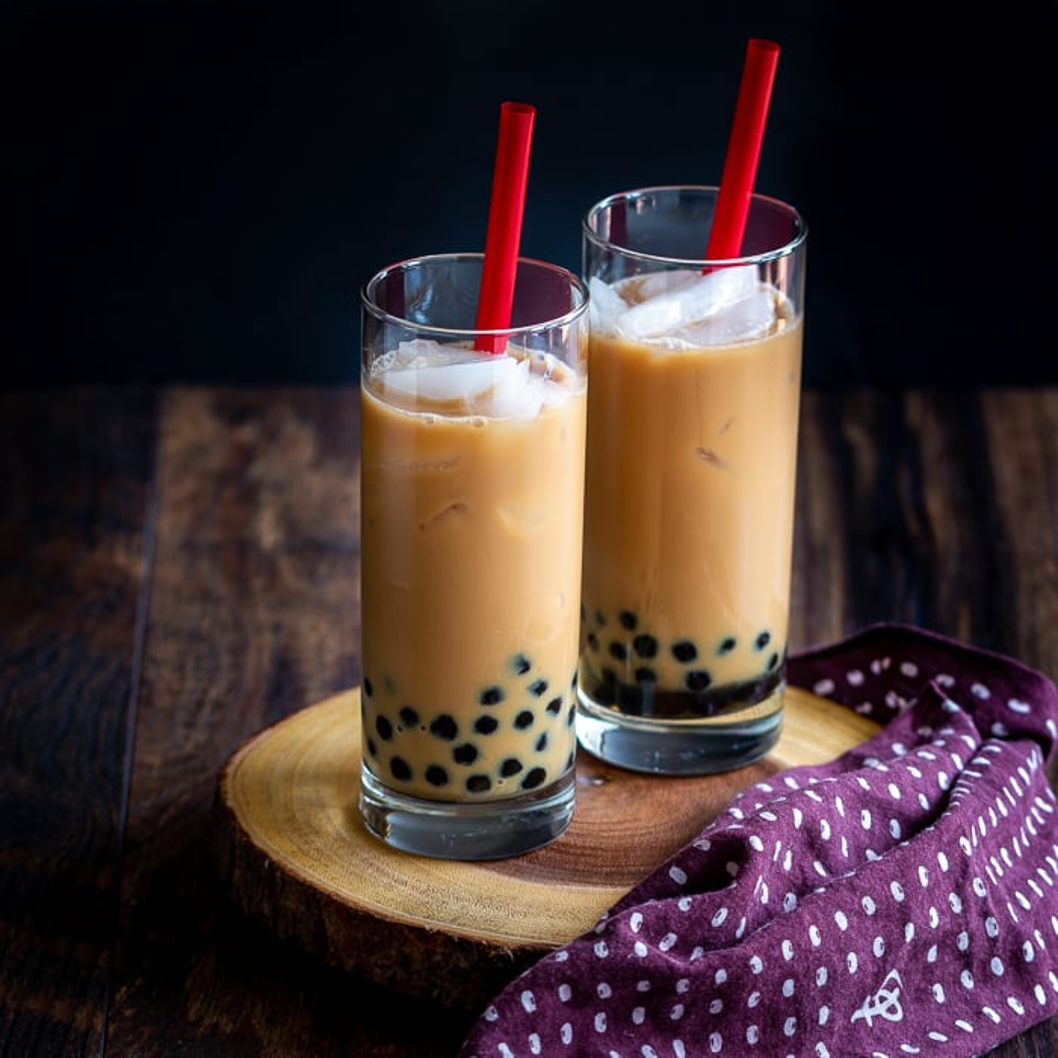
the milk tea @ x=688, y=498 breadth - 6.0 cm
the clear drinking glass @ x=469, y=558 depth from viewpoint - 78.0 cm
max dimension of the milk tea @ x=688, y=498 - 13.0 cm
